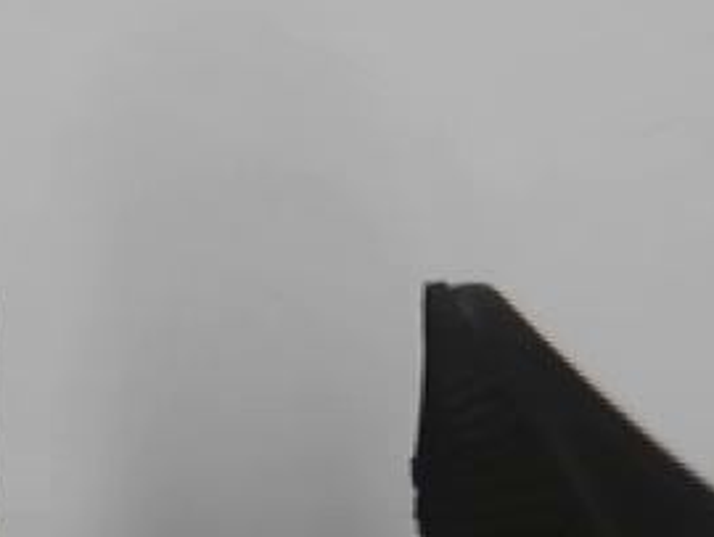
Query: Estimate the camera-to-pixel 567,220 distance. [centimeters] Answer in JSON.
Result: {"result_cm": 42.6}
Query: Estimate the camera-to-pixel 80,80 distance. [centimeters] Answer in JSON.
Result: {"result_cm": 42.6}
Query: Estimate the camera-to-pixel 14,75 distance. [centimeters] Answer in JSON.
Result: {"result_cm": 42.3}
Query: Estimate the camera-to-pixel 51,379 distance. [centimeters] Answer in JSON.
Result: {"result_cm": 37.2}
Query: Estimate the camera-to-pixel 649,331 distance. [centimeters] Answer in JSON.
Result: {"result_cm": 40.9}
